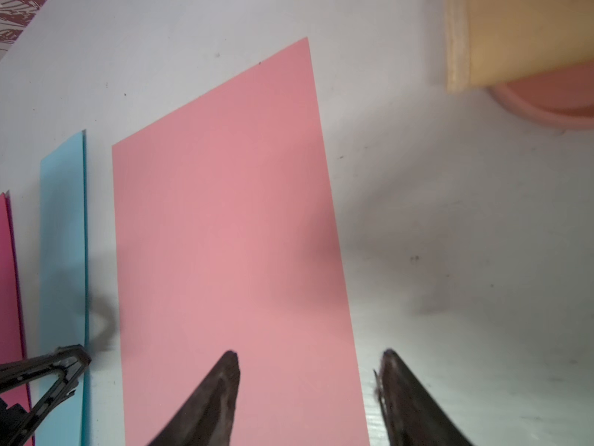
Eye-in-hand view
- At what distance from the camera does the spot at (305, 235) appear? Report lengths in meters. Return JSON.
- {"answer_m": 0.15}
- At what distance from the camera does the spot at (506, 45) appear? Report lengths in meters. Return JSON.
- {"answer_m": 0.09}
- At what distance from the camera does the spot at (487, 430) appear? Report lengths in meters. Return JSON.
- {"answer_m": 0.10}
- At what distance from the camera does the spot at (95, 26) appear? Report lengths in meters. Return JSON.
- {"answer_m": 0.27}
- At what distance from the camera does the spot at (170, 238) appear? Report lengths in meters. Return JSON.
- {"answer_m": 0.20}
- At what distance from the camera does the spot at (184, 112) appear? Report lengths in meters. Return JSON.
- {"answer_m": 0.20}
